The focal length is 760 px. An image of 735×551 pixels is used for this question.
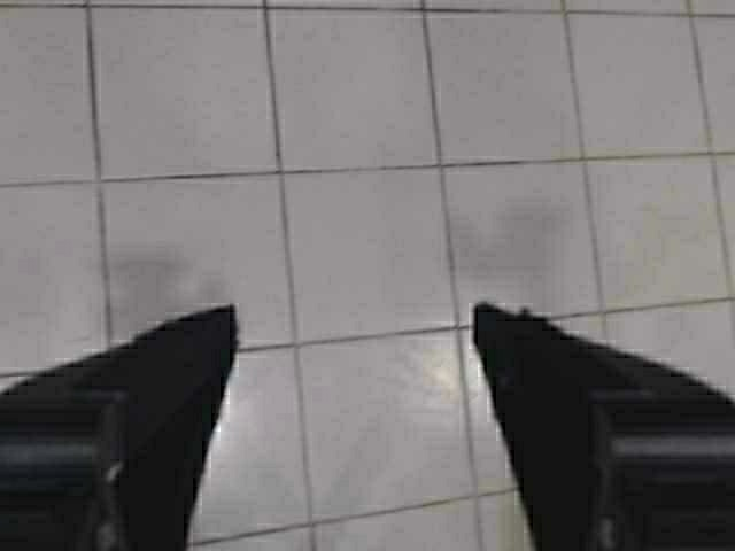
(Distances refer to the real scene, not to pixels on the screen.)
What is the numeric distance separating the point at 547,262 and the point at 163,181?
66.2 cm

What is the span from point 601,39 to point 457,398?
718 mm

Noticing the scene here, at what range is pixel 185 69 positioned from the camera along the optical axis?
1213mm

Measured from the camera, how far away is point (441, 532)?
1.23m

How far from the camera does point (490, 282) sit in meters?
1.30

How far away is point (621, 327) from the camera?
1351 mm

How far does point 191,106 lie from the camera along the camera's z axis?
120.8cm

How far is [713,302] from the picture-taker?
55.16 inches

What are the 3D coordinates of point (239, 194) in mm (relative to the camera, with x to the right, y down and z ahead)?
(-207, -166, 1211)

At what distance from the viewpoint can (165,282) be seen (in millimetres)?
1224

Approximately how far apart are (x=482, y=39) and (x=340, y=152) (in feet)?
1.12

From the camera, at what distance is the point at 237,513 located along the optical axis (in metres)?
1.15

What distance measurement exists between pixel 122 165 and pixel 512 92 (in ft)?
2.23

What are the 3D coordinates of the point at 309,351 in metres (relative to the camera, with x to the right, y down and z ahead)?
(-0.096, 0.084, 1.209)

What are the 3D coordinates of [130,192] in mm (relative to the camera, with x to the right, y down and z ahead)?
(-386, -172, 1230)

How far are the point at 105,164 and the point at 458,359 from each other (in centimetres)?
65.7

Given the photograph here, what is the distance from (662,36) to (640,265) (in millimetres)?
446

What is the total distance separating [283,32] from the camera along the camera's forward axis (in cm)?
126.0
